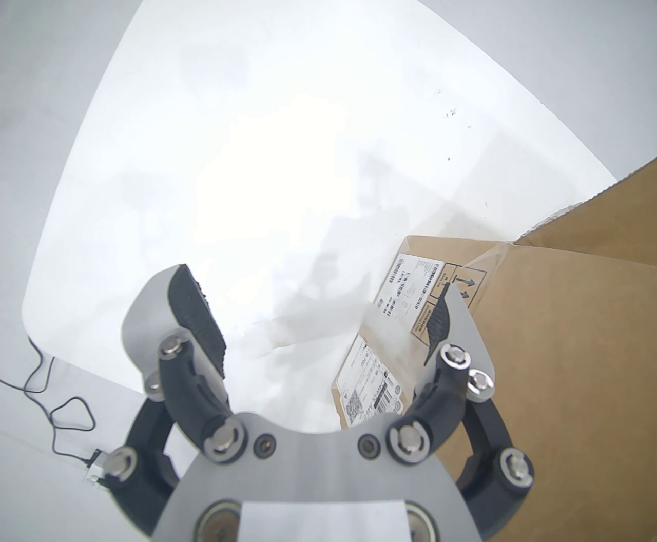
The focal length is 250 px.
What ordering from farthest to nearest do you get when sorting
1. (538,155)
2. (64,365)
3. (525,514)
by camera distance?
(64,365) → (538,155) → (525,514)

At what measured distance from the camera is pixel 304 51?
26.0 cm

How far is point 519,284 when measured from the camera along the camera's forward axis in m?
0.142

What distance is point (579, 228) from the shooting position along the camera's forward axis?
12.8cm

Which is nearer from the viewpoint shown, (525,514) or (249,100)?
(525,514)

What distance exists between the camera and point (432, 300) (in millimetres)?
216

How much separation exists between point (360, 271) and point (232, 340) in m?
0.186

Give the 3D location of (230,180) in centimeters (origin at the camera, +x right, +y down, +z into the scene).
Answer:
(-10.1, -10.5, 27.7)

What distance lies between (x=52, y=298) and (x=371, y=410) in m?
0.389

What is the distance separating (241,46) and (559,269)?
347mm

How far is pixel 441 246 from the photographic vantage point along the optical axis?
0.237 m

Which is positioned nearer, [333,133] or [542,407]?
[542,407]

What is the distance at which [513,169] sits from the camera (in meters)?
0.319

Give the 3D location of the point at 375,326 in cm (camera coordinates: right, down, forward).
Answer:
(6.9, 6.4, 29.5)

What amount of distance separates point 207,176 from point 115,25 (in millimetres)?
787

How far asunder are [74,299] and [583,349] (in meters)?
0.449

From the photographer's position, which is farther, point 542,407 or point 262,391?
point 262,391

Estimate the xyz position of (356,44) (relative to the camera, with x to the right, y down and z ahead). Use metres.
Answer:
(0.043, -0.259, 0.266)

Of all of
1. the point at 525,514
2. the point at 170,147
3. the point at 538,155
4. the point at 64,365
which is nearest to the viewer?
the point at 525,514

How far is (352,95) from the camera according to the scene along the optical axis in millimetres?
276

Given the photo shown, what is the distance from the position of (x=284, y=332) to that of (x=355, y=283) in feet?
0.368

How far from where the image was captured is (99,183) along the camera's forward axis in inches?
10.17

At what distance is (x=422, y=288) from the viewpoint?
9.33 inches
